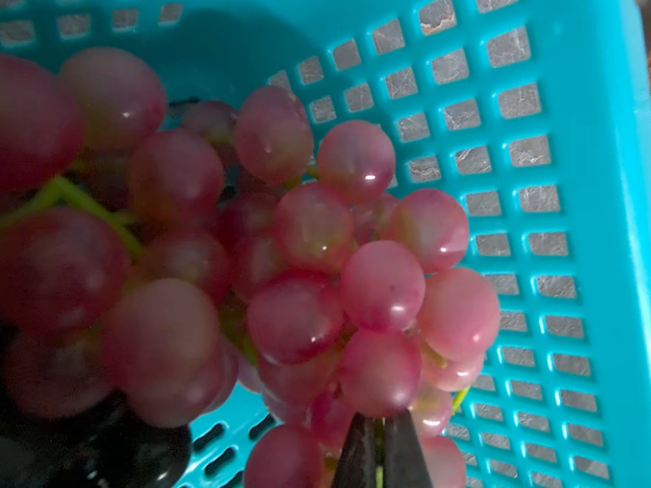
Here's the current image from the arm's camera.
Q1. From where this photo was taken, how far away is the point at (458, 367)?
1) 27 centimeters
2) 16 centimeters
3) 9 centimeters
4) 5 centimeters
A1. 3)

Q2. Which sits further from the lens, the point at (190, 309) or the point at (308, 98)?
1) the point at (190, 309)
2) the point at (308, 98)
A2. 2)

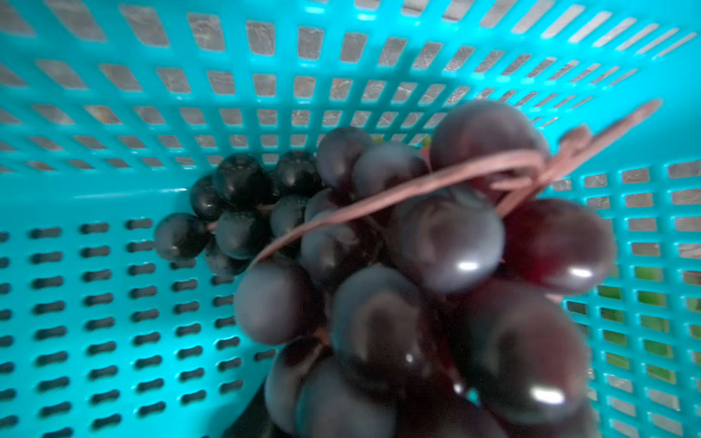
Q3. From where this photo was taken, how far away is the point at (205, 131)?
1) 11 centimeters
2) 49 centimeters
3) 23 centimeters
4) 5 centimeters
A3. 1)

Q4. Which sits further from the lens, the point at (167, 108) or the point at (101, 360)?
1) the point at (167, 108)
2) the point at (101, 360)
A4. 2)

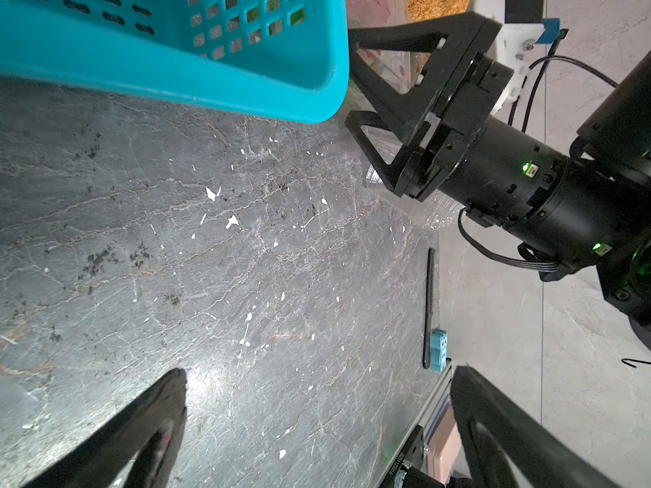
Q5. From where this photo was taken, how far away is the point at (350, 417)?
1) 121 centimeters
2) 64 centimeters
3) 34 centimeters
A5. 3)

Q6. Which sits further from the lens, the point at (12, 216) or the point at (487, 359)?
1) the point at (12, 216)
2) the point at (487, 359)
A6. 2)

